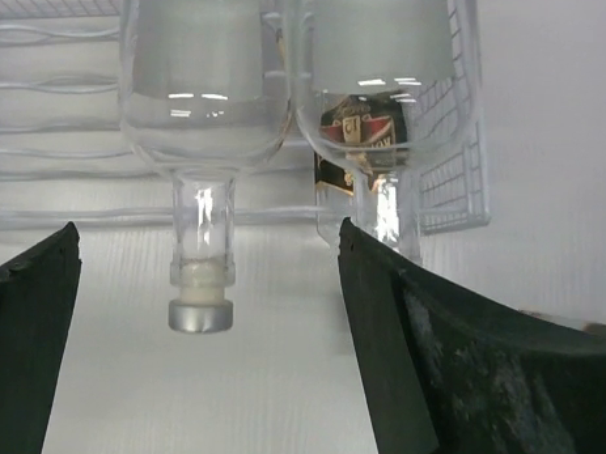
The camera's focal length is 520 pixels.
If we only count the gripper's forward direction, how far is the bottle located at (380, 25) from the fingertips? 6 inches
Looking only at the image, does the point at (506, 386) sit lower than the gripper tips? Yes
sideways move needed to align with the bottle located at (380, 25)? Right by 4 inches
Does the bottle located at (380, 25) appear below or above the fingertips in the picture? Above
